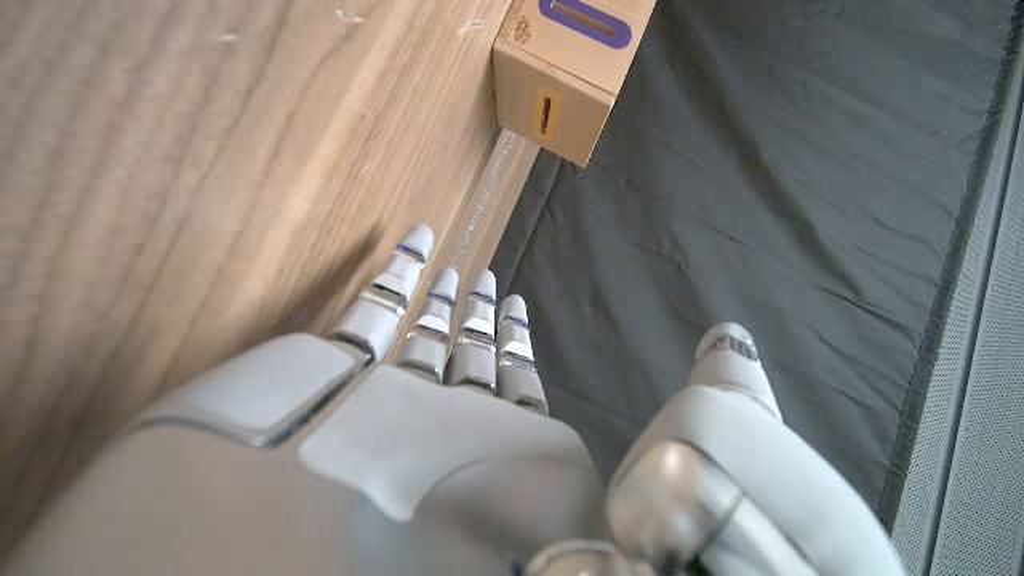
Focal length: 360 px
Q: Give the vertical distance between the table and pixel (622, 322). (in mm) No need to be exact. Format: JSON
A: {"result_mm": 261}
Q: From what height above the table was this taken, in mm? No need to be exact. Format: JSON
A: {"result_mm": 87}
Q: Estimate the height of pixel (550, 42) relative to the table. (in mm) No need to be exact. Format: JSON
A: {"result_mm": 34}
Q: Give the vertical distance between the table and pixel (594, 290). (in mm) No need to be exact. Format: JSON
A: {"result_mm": 191}
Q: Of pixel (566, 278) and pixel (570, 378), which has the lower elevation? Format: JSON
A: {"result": "pixel (566, 278)"}
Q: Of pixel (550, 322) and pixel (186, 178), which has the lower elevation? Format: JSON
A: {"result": "pixel (186, 178)"}
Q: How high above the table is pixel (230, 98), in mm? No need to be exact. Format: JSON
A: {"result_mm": 0}
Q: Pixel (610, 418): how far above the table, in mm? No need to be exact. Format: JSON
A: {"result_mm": 301}
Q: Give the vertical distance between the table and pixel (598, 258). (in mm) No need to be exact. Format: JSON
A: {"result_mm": 177}
